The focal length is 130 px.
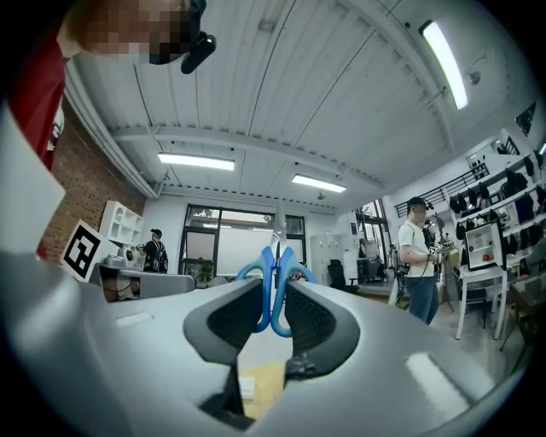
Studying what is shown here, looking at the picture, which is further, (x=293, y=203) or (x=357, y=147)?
(x=293, y=203)

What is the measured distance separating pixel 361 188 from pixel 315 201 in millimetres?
1341

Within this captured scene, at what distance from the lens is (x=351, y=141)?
160.6cm

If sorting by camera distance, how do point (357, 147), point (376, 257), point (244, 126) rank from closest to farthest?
point (244, 126)
point (357, 147)
point (376, 257)

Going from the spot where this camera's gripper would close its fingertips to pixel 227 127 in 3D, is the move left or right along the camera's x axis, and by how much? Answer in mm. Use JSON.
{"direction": "left", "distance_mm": 636}

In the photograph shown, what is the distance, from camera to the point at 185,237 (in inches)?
112.90

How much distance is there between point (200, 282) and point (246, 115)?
11.513 feet

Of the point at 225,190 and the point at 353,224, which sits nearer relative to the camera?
the point at 225,190

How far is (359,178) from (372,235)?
3314 millimetres

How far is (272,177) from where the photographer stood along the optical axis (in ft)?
8.46

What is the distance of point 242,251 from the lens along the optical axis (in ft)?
10.55

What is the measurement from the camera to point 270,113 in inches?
51.08

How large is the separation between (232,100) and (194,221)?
2915 millimetres

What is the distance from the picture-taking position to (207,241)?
3026 millimetres

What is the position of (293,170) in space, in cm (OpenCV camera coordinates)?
(35.3, -87.3, 235.6)

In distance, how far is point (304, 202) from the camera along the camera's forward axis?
3.79m

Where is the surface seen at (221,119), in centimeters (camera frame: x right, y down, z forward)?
(-68.8, -122.4, 133.7)

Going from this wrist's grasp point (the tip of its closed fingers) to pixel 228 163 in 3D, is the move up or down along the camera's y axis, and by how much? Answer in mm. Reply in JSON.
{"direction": "up", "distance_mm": 785}

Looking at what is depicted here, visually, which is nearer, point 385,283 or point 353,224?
point 385,283

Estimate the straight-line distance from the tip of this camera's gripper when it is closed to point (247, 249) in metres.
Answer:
3.35

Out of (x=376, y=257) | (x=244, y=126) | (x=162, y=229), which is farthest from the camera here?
(x=376, y=257)

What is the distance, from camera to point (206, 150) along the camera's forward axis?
5.936 ft

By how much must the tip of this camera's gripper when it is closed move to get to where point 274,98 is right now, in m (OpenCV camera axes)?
(-0.006, -1.346, 1.013)

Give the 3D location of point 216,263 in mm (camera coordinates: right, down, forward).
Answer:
(-1475, 1183, 2927)

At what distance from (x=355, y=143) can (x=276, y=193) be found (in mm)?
2068

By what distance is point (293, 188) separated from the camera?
9.881 feet

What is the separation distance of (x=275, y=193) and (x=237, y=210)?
45.72 inches
